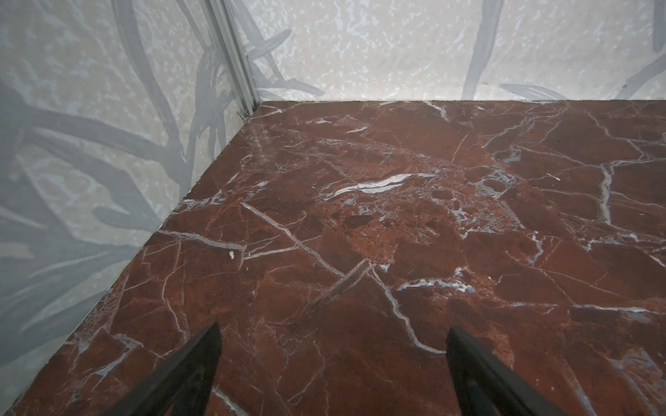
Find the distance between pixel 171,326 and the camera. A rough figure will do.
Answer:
~18 cm.
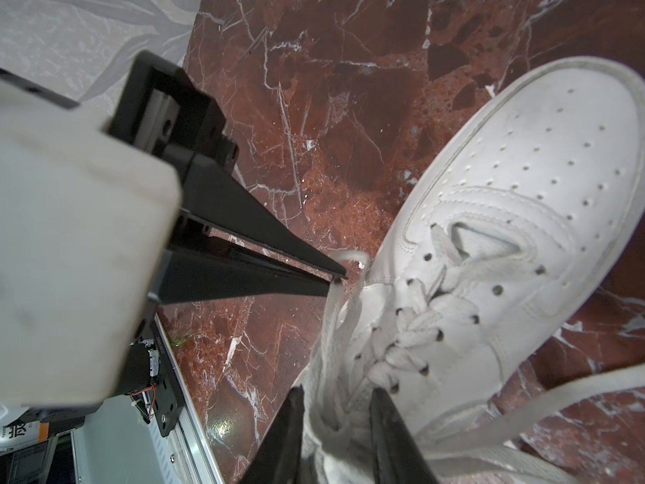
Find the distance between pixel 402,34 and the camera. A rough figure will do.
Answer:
~21 cm.
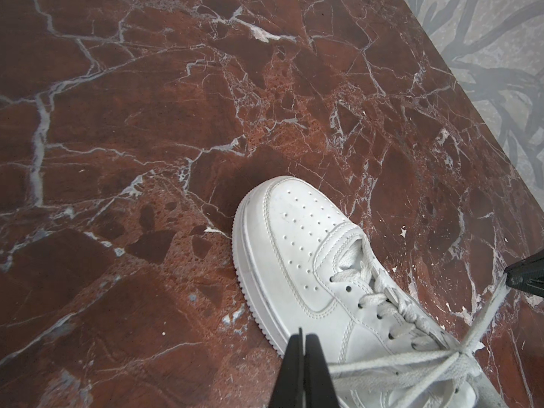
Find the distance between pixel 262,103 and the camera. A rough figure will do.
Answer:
~28 cm.
